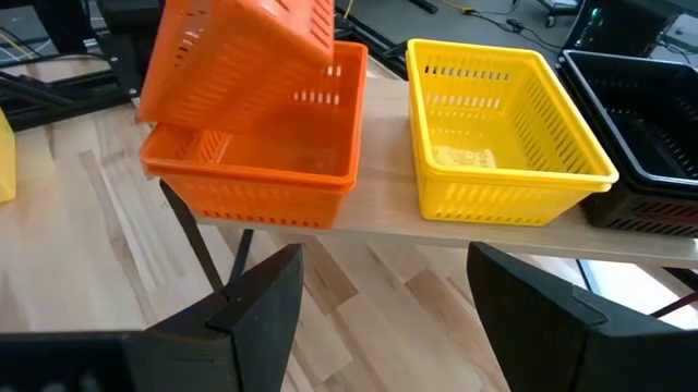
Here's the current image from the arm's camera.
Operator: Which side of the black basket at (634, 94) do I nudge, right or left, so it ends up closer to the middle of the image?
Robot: Right
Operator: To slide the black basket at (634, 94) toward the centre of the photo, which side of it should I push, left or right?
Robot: Right
